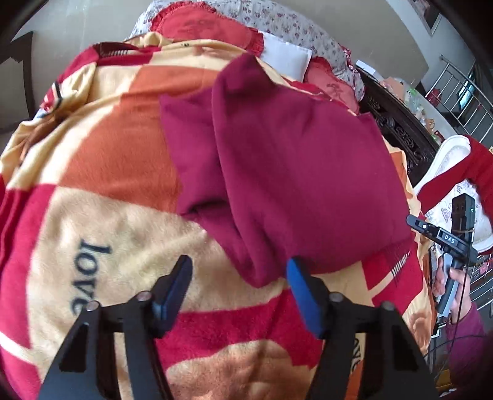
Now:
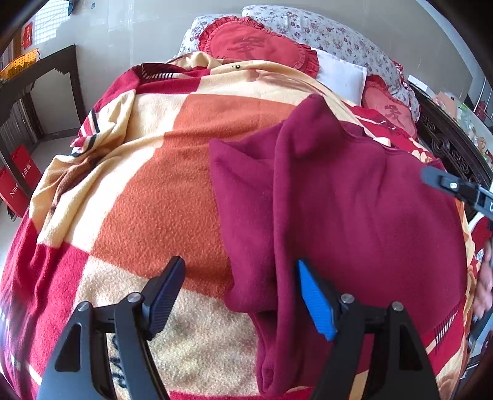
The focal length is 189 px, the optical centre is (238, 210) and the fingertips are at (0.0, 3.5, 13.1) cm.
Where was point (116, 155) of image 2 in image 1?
[78, 114]
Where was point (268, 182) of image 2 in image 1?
[210, 122]
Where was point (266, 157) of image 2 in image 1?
[207, 106]
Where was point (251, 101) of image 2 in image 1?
[196, 69]
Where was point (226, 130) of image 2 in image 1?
[174, 89]
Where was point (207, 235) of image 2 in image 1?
[158, 161]
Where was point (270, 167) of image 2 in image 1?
[210, 110]
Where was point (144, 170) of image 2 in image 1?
[105, 119]
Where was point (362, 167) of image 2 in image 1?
[289, 109]
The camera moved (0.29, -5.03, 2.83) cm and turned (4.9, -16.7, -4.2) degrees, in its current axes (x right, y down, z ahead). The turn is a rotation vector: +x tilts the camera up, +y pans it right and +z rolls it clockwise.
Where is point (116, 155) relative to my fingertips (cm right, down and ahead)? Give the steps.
In image 1: (78, 114)
Lens distortion: too large to triangulate
Estimated depth ≈ 16.9 cm
Right of the camera ≈ -13.3 cm
Down from the camera ≈ -6.0 cm
Offset = (right, down, depth) − fingertips = (-13.3, -6.0, 16.9) − (0.0, 3.5, 13.1) = (-13.3, -9.5, 3.8) cm
If I closed now, would that point be between the fingertips? no
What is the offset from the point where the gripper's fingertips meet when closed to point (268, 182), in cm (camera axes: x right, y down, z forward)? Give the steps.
In image 1: (210, 122)
Lens distortion: too large to triangulate
Estimated depth ≈ 13.9 cm
Right of the camera = (x − centre x) × depth ÷ focal length = (268 − 238) × 13.9 ÷ 189 = 2.2 cm
Down from the camera = (y − centre y) × depth ÷ focal length = (182 − 210) × 13.9 ÷ 189 = -2.1 cm
Offset = (right, down, depth) − fingertips = (2.2, -2.1, 13.9) − (0.0, 3.5, 13.1) = (2.2, -5.6, 0.8) cm
If I closed now, would that point be between the fingertips? no
